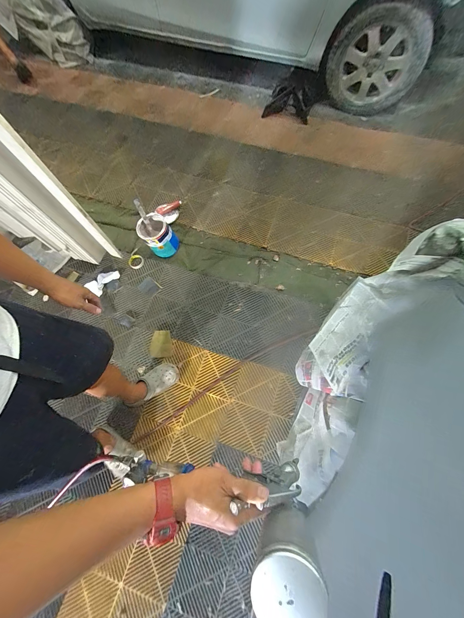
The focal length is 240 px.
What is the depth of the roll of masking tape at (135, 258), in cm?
141.2
